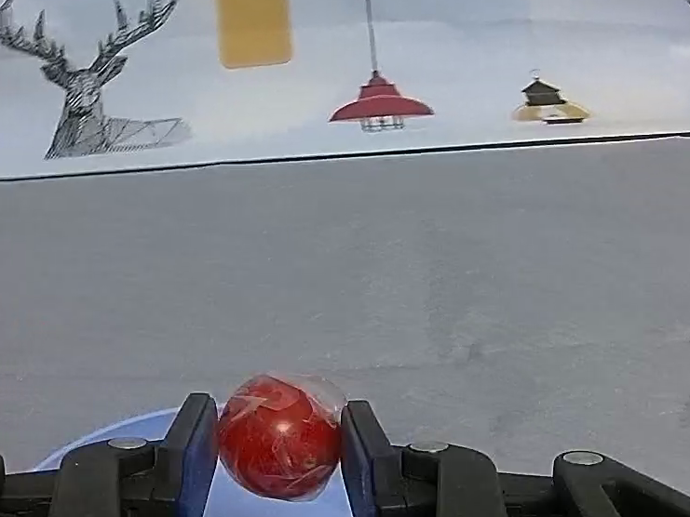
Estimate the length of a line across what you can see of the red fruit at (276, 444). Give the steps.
Actual span ≈ 2.4 cm
Opposite edges: (259, 495), (298, 385)
Apparent span = √((298 - 259)² + (495 - 385)²) = 117 px
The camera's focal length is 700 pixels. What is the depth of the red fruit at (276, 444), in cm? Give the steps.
Distance from the camera = focal length × actual span / apparent span = 700 × 2.4 / 117 = 14.4 cm
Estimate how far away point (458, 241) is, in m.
0.408
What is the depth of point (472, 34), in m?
0.558
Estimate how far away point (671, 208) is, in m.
0.407
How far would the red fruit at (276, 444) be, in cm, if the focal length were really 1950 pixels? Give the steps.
Distance from the camera = focal length × actual span / apparent span = 1950 × 2.4 / 117 = 40.0 cm
